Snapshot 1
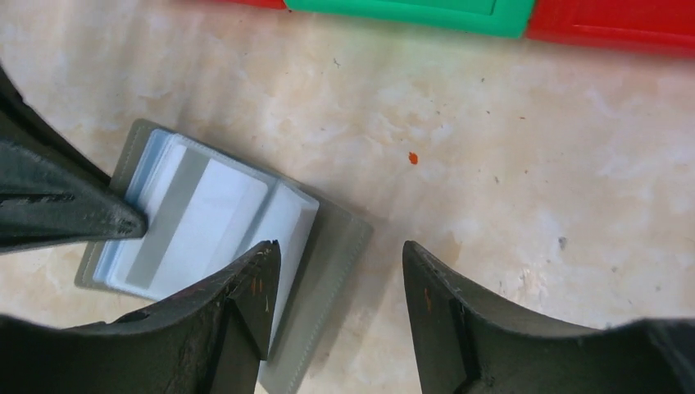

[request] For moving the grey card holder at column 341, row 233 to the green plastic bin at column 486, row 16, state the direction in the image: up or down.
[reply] up
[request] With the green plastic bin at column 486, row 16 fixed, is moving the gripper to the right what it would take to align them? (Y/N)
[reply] Y
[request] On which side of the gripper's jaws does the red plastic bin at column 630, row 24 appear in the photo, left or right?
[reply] right
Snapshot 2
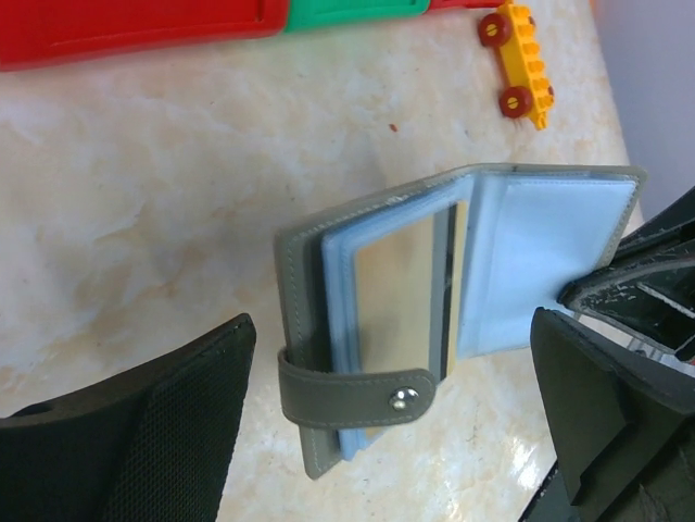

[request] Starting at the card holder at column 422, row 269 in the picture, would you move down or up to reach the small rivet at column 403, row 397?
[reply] down
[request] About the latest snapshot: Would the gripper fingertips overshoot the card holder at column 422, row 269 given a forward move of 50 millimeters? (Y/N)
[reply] Y
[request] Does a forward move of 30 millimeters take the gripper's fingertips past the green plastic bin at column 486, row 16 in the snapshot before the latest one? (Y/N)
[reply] N
